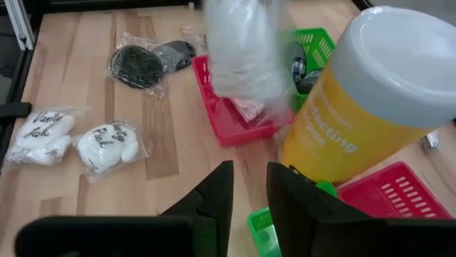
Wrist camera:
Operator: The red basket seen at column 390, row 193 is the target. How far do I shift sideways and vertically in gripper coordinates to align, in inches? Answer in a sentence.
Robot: The in-plane displacement from the gripper axis to the red basket seen at column 390, row 193 amounts to 8.5 inches to the right and 5.6 inches down.
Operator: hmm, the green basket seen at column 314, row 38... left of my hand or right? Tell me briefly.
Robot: Right!
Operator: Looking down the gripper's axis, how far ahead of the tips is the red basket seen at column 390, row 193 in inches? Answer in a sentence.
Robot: The red basket seen at column 390, row 193 is 6.8 inches ahead.
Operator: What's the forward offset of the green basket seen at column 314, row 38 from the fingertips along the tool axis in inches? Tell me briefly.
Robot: Close to 14.8 inches.
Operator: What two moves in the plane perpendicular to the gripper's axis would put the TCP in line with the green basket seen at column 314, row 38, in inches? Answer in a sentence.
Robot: It's 6.0 inches to the right and 2.5 inches up.
